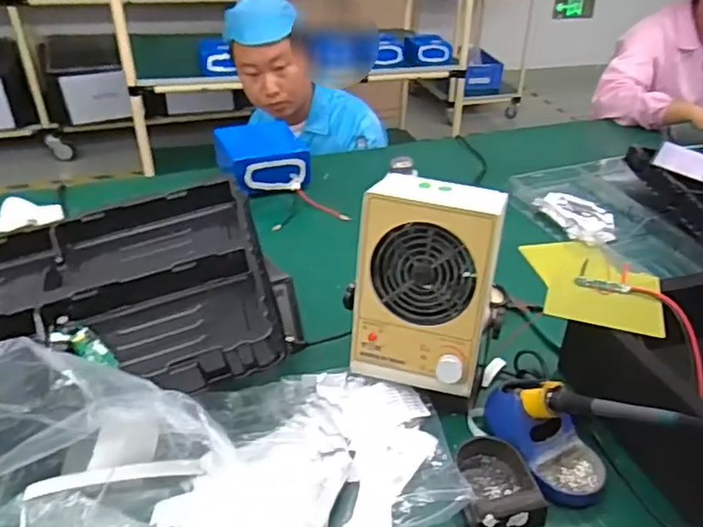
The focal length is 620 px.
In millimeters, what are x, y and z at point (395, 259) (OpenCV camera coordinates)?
(49, -4, 643)

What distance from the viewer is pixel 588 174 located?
1.171 meters

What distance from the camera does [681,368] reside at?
0.648 m

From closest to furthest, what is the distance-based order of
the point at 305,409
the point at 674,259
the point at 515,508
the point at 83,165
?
the point at 515,508 → the point at 305,409 → the point at 674,259 → the point at 83,165

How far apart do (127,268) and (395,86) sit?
198.2cm

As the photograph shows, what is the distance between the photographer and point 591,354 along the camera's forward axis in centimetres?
66.5

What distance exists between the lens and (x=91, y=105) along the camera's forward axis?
2.622 m

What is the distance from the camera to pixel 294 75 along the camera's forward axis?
1.408 metres

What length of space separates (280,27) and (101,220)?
0.725m

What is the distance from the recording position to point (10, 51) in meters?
2.550

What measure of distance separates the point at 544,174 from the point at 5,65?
221.4 centimetres

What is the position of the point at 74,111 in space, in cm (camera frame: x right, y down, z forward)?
(-105.6, -59.0, 260.0)

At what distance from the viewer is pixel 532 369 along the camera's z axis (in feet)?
2.378

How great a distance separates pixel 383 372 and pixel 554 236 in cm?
49.4

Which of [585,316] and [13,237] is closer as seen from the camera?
[585,316]

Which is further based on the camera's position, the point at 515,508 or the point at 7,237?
the point at 7,237

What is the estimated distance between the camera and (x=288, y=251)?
1.027m

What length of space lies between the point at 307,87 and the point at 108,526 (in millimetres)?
1139

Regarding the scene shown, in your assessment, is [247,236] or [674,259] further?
[674,259]

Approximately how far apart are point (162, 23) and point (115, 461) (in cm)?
239.1

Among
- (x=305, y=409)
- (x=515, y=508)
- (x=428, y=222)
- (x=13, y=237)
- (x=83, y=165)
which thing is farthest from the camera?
(x=83, y=165)

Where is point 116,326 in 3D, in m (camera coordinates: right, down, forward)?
(-0.254, 0.072, 0.718)

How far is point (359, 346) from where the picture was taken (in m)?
0.682
